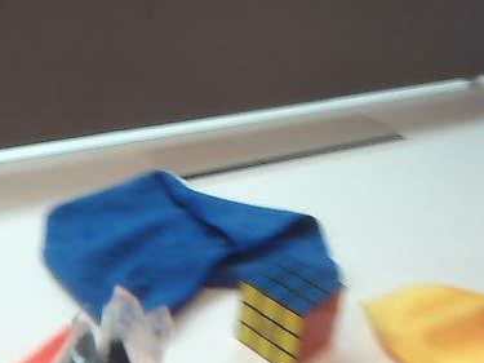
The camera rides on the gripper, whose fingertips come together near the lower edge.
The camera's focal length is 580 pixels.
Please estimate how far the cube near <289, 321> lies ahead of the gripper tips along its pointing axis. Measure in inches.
roughly 10 inches
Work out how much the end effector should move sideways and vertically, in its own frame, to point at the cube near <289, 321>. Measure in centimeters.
11 centimeters right / 26 centimeters down
